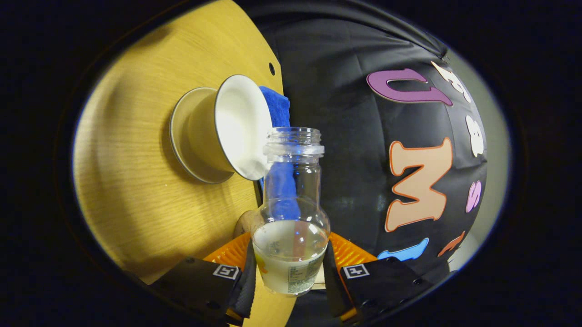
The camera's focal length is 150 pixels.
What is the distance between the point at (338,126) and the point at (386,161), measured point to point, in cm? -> Approximately 19.9 cm
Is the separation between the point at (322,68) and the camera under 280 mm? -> No
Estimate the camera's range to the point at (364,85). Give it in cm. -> Approximately 38.6 cm
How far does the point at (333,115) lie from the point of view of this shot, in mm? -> Approximately 434 mm
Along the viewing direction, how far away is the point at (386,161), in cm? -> Approximately 38.0 cm
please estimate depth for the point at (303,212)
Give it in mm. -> Approximately 90 mm
